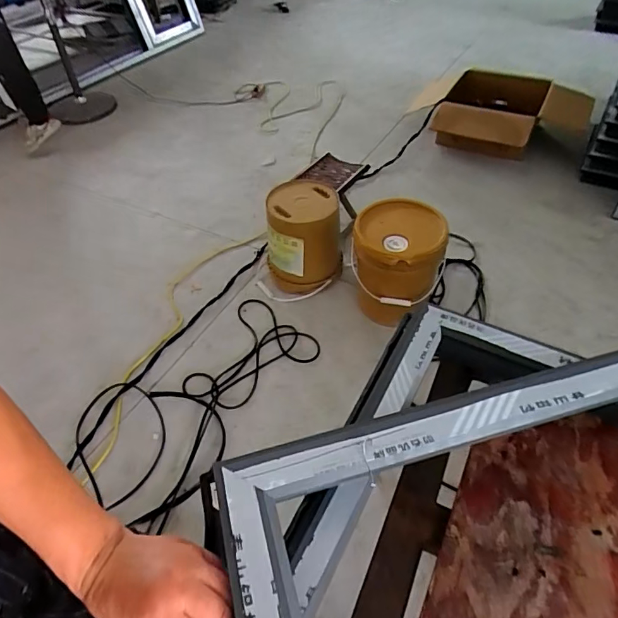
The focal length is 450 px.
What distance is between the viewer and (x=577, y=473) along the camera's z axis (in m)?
0.564

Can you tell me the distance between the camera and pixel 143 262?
188.2 cm

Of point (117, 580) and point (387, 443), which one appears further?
point (387, 443)

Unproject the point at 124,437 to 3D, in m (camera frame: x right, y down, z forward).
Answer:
(-0.585, 0.406, 1.435)

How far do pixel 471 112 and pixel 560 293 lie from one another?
974 millimetres

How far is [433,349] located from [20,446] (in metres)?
0.479

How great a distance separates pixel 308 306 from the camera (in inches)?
68.36

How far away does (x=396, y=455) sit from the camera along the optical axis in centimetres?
43.0

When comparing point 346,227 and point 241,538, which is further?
point 346,227

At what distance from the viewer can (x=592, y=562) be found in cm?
50.3

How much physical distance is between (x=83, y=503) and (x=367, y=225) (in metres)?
1.310

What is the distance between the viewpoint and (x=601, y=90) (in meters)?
2.313

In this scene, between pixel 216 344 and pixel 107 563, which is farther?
pixel 216 344

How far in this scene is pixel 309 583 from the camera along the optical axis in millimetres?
429

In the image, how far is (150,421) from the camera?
57.45 inches

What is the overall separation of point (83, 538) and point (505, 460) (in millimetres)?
484

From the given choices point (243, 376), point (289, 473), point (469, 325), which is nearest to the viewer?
point (289, 473)

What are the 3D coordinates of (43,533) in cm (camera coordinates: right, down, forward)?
(-21.0, 17.6, 35.8)

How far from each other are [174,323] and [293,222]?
0.596 meters

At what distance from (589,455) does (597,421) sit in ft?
0.171

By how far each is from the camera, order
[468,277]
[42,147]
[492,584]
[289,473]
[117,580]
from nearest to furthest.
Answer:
[117,580], [289,473], [492,584], [468,277], [42,147]

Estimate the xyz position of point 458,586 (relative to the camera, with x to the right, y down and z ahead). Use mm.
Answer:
(160, 297, 495)

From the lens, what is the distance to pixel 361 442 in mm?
437
